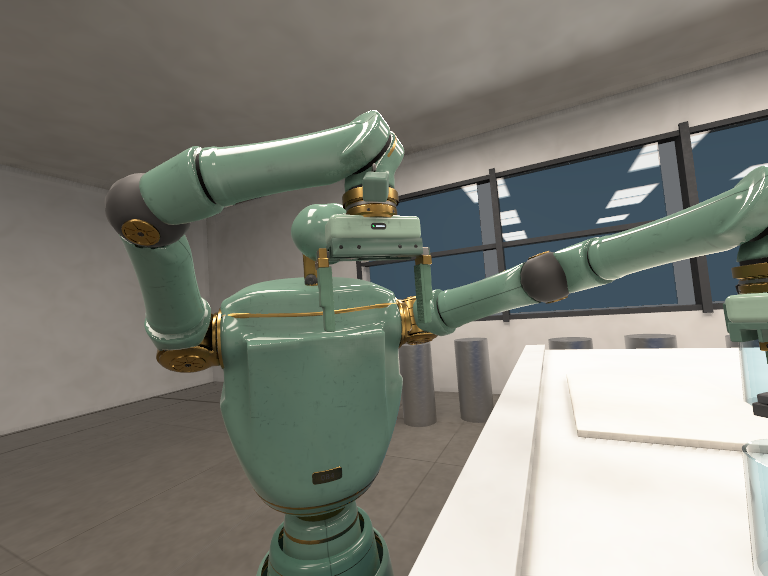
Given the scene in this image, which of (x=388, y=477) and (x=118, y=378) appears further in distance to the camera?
(x=118, y=378)

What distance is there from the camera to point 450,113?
366.2 centimetres

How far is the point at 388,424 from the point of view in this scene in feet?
2.435

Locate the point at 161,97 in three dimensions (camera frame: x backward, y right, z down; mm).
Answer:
(-3057, -2027, -1736)

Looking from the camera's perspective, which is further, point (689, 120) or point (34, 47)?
point (689, 120)

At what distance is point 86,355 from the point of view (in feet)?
15.062

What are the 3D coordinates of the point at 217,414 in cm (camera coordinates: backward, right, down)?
(-401.6, -199.3, 151.4)

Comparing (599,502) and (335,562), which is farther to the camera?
(335,562)

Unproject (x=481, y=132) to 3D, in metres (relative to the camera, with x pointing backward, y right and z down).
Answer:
(-4.126, 1.199, -1.912)

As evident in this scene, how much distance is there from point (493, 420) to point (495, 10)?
291.9cm

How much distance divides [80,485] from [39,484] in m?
0.372

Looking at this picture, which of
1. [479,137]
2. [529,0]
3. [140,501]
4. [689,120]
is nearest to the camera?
[140,501]

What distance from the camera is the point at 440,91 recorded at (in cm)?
327.0

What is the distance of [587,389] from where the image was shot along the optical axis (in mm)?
789

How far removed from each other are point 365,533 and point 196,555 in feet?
4.579

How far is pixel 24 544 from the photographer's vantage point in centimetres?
180.0

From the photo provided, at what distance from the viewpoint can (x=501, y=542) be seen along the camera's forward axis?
0.304 m

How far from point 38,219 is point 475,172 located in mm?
5574

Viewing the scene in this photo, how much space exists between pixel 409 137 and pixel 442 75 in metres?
1.098

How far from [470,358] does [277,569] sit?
2.635 meters

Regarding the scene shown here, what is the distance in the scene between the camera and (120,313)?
4998 mm

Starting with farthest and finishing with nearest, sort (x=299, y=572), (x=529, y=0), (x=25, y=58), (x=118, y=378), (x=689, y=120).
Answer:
(x=118, y=378) > (x=689, y=120) > (x=25, y=58) > (x=529, y=0) > (x=299, y=572)

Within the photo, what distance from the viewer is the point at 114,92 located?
2.947 meters
